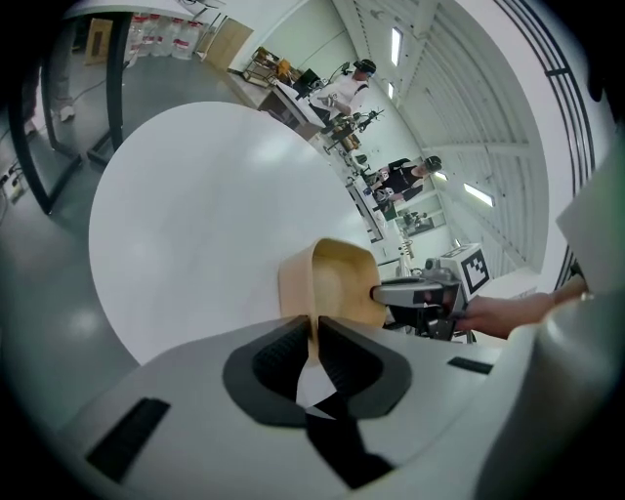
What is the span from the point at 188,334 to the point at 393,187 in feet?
5.795

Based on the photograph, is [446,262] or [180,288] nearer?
[180,288]

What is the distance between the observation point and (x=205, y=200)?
4.92 inches

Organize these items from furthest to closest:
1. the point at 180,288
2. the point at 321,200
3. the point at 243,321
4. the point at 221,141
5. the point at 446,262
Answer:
the point at 321,200
the point at 446,262
the point at 221,141
the point at 243,321
the point at 180,288

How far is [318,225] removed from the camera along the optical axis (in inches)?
10.40

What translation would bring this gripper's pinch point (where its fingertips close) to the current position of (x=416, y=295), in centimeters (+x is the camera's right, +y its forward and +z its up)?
(13.0, 5.9, -1.1)

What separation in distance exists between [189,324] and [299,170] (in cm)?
28.6

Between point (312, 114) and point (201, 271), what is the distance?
1.785 meters

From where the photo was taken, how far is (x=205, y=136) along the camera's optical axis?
5.13 inches

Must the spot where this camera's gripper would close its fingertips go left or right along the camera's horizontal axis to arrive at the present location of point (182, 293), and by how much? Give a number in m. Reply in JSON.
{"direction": "left", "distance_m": 0.113}

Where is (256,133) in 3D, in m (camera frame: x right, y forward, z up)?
(-0.095, 0.201, 0.191)

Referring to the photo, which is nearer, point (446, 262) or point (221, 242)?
point (221, 242)

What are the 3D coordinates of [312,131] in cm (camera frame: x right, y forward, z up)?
(-1.3, 132.7, 123.5)

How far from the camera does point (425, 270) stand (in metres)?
0.219

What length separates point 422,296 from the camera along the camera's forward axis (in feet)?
0.543

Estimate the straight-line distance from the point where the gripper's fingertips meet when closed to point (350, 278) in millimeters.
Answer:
131

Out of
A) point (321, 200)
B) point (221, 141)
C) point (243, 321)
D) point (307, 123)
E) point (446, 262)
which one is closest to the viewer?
point (243, 321)

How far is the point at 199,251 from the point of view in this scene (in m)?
0.112

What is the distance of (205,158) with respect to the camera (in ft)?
0.426

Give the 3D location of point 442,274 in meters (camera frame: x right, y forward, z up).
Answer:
(0.191, 0.174, -0.040)

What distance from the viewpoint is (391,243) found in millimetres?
4045

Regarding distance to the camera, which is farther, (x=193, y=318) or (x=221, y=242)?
(x=221, y=242)

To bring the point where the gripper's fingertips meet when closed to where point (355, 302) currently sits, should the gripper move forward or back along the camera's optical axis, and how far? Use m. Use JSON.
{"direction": "forward", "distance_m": 0.113}

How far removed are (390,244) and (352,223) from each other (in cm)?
428.8

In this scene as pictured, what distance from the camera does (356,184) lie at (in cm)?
130.1

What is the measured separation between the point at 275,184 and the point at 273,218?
0.060 meters

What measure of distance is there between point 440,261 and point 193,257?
1.039 feet
